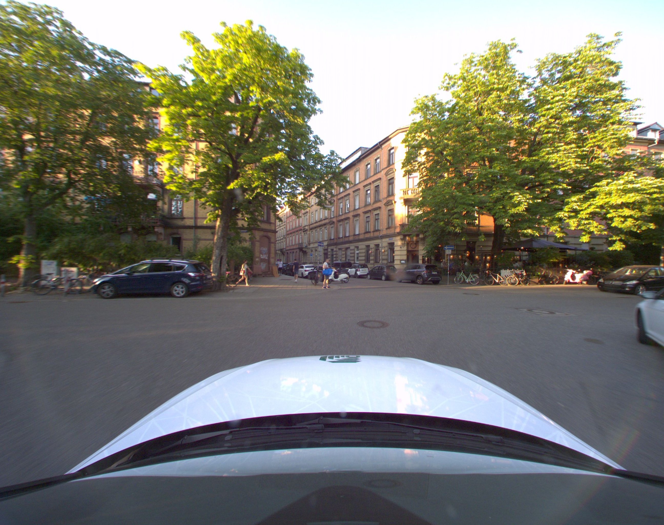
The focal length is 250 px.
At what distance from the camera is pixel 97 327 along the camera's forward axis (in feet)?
19.4

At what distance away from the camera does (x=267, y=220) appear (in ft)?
81.6

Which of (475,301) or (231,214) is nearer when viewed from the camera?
(475,301)

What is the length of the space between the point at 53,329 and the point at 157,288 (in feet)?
16.6

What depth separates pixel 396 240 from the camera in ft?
86.8

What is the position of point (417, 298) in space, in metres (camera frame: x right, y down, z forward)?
(3.40, 1.55, 10.44)

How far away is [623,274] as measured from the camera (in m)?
14.2

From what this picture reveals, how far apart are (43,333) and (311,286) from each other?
1178cm

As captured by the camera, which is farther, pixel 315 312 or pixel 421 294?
pixel 421 294

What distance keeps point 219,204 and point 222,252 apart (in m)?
2.45

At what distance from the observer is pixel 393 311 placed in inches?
297

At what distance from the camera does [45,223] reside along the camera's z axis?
15.3 metres

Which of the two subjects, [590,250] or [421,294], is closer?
[421,294]

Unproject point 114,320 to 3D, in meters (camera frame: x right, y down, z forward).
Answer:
(-5.89, 1.55, 6.59)

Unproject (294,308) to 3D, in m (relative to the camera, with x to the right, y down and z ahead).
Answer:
(-1.38, 1.54, 8.23)

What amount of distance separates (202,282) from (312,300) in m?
5.23

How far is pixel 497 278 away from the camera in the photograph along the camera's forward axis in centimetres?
1809

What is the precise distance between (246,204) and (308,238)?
37950mm

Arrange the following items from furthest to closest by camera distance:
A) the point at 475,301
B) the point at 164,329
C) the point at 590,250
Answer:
the point at 590,250
the point at 475,301
the point at 164,329

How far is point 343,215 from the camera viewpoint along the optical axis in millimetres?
37773

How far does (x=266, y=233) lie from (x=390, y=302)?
17960 mm

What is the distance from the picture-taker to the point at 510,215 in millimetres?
14298

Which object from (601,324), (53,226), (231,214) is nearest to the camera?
(601,324)
